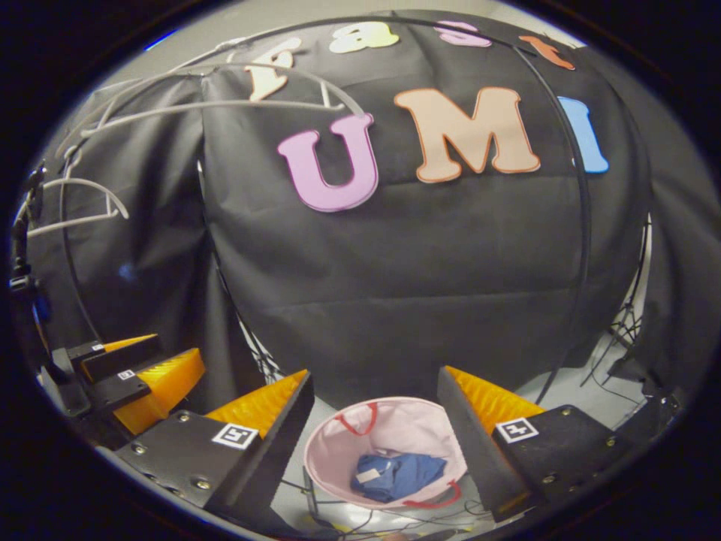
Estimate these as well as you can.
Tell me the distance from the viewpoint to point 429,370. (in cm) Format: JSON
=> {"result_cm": 69.4}
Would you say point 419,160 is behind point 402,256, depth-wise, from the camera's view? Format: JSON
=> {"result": false}
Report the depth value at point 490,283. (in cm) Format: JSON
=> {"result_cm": 56.7}
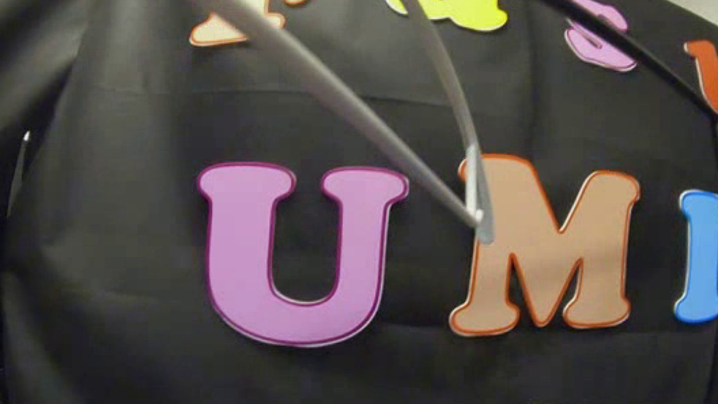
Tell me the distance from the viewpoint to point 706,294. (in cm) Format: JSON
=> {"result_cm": 55.3}
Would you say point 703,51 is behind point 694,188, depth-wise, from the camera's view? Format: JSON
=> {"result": true}
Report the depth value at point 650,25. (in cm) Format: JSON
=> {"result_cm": 77.6}
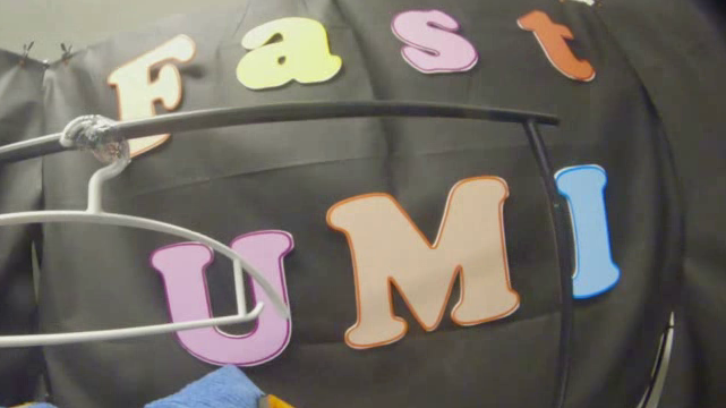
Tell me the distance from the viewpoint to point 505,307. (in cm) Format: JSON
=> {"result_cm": 63.1}
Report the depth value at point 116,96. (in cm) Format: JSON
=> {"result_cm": 71.9}
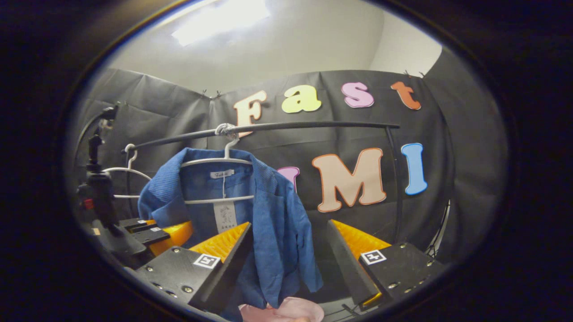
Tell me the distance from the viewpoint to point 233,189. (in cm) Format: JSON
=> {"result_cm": 29.4}
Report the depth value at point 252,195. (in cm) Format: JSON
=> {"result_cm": 31.1}
